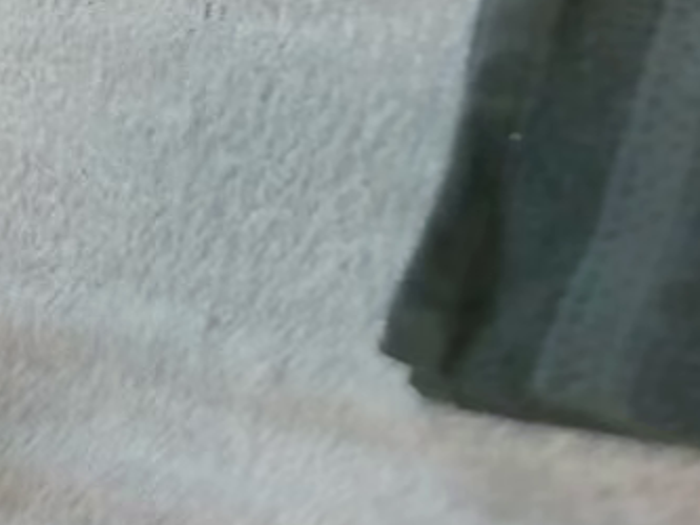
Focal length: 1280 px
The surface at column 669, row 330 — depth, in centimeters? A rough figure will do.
31 cm
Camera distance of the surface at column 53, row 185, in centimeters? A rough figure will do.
43 cm
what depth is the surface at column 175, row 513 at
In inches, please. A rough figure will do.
15 in
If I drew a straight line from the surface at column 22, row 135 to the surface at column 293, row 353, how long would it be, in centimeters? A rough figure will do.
13 cm
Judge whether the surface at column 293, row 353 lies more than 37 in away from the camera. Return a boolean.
false
